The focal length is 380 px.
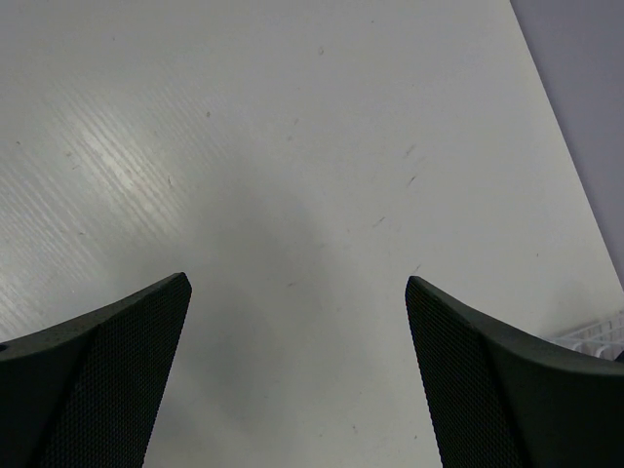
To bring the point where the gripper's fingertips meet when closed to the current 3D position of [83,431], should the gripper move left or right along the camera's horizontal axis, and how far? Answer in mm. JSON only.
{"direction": "left", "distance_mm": 44}

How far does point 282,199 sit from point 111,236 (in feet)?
0.40

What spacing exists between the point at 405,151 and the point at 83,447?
333 mm

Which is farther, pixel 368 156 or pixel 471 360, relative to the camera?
pixel 368 156

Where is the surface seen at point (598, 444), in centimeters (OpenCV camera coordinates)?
(4.1, 3.0, 5.4)

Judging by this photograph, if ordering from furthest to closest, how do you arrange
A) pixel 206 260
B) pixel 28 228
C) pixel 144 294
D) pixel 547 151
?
pixel 547 151
pixel 206 260
pixel 28 228
pixel 144 294

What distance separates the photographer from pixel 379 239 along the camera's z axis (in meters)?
0.34

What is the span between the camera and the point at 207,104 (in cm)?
26.7

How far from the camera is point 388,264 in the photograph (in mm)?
347

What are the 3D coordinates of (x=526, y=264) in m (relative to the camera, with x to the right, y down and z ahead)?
(0.259, 0.034, 0.454)

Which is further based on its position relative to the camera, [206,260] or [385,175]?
[385,175]

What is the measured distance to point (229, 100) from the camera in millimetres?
275

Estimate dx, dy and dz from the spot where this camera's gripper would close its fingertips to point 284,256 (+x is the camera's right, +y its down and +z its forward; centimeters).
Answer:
(-1.4, -0.2, 14.6)

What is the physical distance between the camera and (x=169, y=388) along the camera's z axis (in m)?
0.25

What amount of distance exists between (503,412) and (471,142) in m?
0.38

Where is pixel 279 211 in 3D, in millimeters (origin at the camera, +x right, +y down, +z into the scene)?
(-24, -20, 294)

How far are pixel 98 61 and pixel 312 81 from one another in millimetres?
153

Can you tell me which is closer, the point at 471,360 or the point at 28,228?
the point at 471,360

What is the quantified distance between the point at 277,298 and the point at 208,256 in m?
0.06

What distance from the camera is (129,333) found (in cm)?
10.2

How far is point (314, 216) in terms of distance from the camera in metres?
0.31

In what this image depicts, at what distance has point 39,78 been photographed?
219mm

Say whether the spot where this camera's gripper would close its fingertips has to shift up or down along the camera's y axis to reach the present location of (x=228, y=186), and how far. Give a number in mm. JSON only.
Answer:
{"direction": "up", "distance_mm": 53}

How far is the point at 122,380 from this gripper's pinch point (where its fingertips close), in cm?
6.9

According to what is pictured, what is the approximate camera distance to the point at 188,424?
258 millimetres

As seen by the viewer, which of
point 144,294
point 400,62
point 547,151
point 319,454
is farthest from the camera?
point 547,151

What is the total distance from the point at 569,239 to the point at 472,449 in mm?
520
